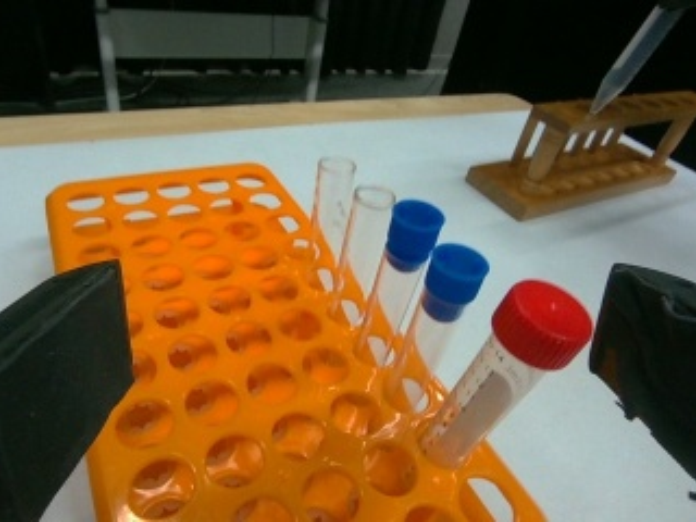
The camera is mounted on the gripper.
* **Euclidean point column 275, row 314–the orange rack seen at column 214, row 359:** 3 cm
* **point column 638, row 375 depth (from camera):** 8 cm
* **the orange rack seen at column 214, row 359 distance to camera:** 18 cm
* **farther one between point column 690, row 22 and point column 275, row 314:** point column 690, row 22
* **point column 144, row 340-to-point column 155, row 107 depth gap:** 159 cm
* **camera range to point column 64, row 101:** 170 cm
